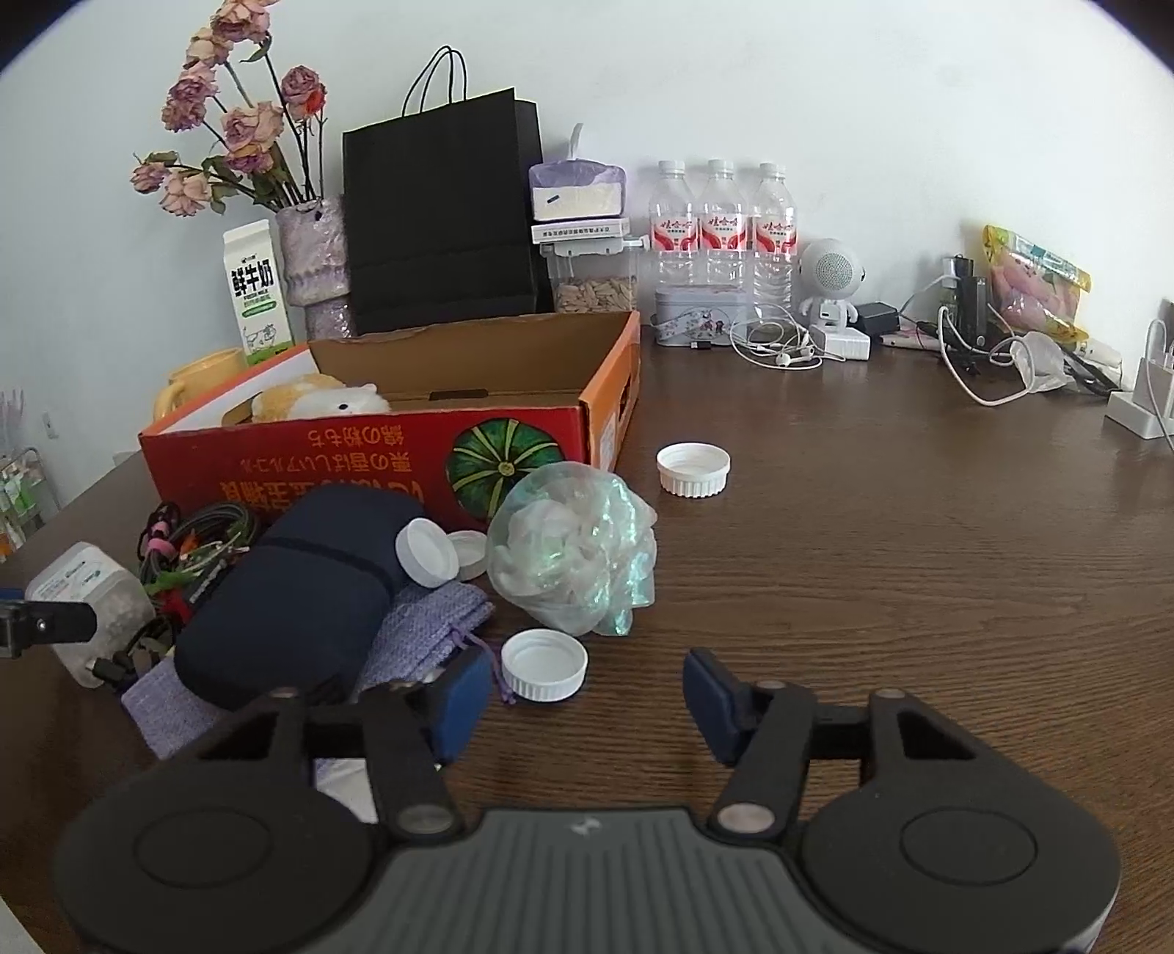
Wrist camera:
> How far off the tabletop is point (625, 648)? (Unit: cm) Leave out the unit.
0
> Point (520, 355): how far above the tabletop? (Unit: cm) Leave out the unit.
4
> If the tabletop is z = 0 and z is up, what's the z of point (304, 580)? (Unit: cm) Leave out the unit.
4
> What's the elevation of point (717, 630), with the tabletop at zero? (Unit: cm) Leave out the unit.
0
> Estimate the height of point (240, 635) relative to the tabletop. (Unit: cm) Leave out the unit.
4
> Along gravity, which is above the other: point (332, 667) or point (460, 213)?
point (460, 213)
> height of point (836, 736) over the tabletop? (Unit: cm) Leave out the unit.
7
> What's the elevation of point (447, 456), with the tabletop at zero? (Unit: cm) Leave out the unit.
5
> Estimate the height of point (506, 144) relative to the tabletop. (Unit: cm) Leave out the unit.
25
